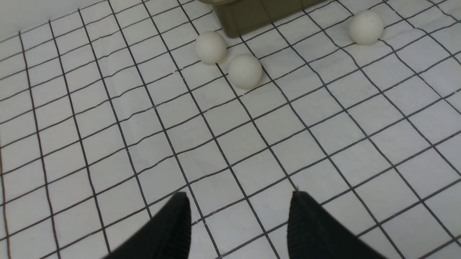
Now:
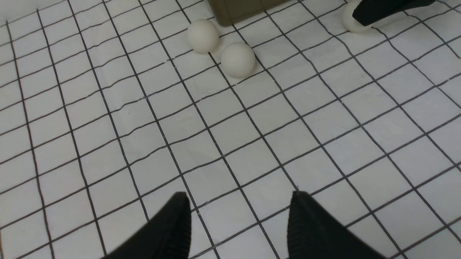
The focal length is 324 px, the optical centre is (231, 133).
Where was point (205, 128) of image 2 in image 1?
[212, 138]
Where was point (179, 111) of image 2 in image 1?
[187, 121]
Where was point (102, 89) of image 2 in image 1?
[111, 99]
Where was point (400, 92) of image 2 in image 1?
[407, 104]
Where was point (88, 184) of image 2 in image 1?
[96, 192]
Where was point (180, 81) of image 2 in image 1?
[187, 91]
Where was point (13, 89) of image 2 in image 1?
[24, 98]
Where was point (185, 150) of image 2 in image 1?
[192, 160]
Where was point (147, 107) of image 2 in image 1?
[155, 117]
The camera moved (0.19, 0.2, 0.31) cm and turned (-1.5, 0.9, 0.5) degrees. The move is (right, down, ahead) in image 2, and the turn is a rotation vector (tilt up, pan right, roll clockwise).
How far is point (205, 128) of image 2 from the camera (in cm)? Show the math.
Match in image 1: (212, 138)
Lens distortion: small
With the camera's turn undone = (212, 138) rotated by (1.5, -0.9, -0.5) degrees = (207, 130)
Disparity in x = 207 - 205 = 2 px, too small to triangulate
Estimated depth ≈ 36.7 cm
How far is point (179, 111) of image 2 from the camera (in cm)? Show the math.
Match in image 1: (187, 121)
Lens distortion: small
With the camera's turn undone = (187, 121) rotated by (1.5, -0.9, -0.5) degrees = (182, 113)
Disparity in x = 182 - 179 = 3 px, too small to triangulate
Estimated depth ≈ 38.2 cm
